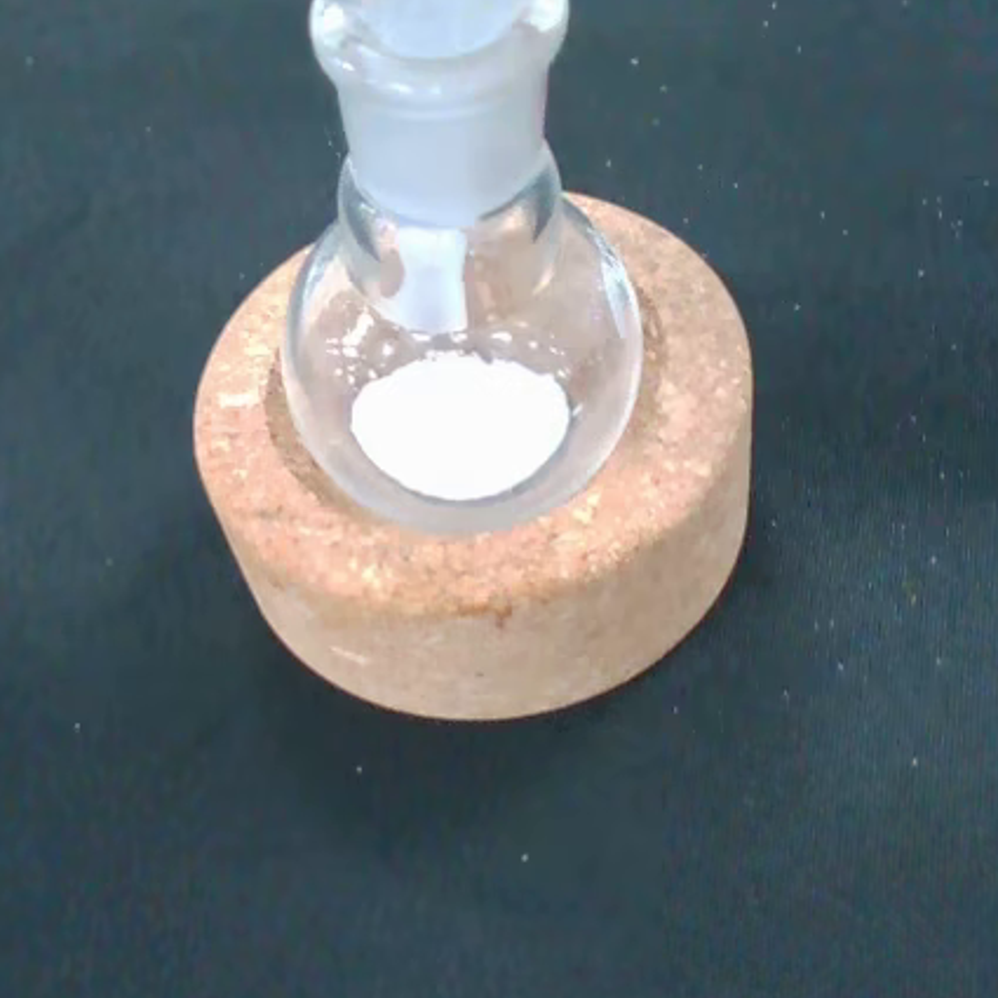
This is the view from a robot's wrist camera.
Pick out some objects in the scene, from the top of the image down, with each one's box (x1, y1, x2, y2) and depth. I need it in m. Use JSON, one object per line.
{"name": "round cork ring stand", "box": [195, 197, 751, 721], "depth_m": 0.182}
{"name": "white powder", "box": [352, 352, 571, 500], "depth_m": 0.194}

